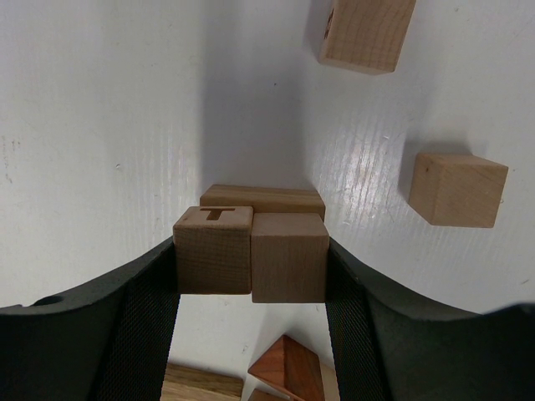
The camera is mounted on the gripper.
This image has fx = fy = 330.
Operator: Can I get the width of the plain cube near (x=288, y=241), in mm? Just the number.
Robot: 29
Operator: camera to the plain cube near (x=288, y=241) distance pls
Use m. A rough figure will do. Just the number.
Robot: 0.12
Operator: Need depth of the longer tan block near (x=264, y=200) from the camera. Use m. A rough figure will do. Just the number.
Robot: 0.16
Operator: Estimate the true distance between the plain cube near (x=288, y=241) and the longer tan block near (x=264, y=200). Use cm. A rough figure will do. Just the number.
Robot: 4
